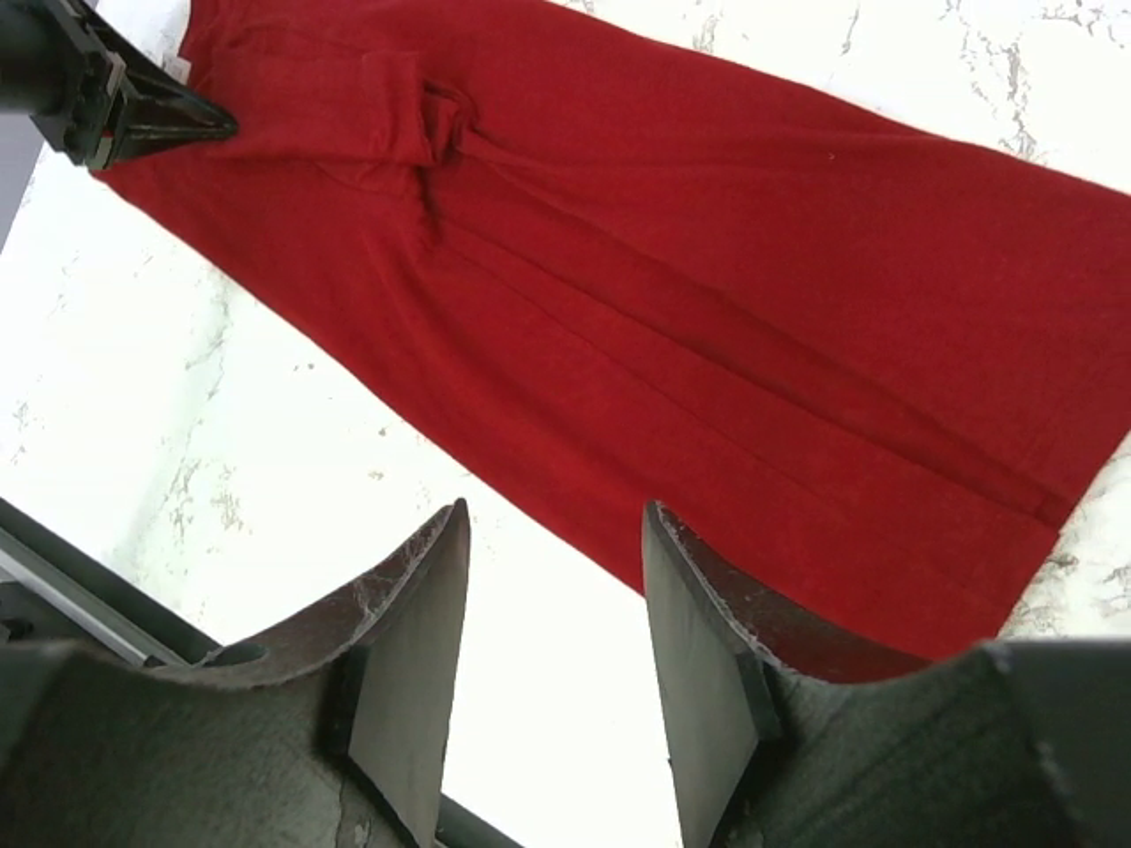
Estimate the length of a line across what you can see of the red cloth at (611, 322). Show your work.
Actual span ≈ 25.9 cm
Endpoints: (543, 524), (701, 57)
Span in pixels = sqrt((701 - 543)^2 + (524 - 57)^2) = 493 px
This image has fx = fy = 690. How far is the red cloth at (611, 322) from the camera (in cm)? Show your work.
Depth = focal length * actual span / span in pixels = 690 * 25.9 / 493 = 36.2 cm
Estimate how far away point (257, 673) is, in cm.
6.3
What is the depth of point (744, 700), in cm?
6.9
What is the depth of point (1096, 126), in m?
0.300
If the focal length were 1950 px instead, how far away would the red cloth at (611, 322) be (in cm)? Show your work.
Depth = focal length * actual span / span in pixels = 1950 * 25.9 / 493 = 102.4 cm
